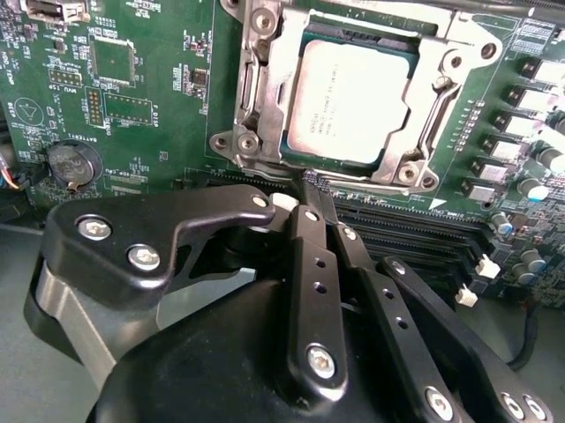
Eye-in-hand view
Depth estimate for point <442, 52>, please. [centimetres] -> 12.3
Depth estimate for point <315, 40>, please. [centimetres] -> 12.1
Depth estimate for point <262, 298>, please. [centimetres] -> 8.6
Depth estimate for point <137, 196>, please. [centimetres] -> 9.0
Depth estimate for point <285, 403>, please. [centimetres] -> 6.3
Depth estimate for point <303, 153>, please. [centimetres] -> 14.9
